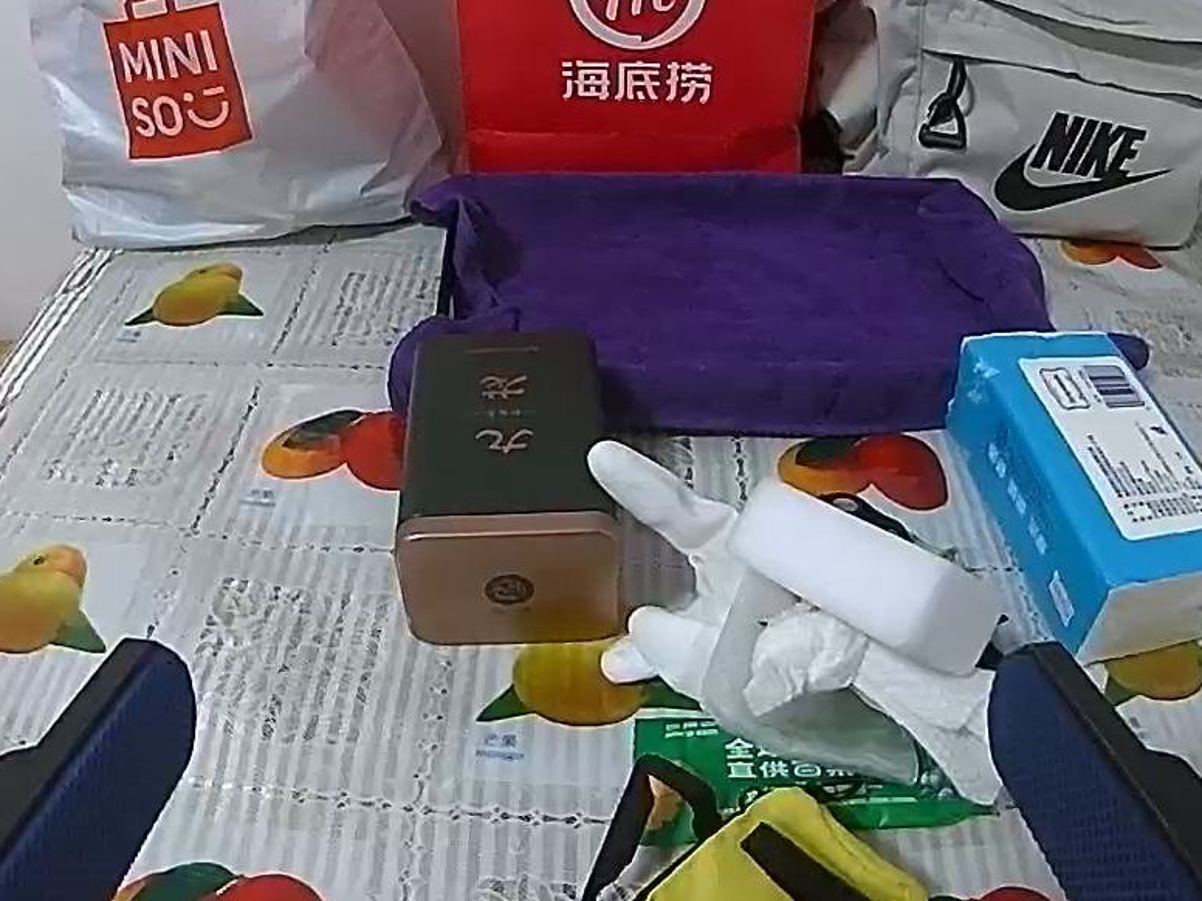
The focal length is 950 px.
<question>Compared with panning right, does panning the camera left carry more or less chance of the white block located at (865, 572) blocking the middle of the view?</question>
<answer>less</answer>
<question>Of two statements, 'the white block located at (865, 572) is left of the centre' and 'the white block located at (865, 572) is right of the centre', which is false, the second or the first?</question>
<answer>the first</answer>
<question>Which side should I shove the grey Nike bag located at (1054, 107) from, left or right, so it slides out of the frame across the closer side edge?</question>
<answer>left</answer>
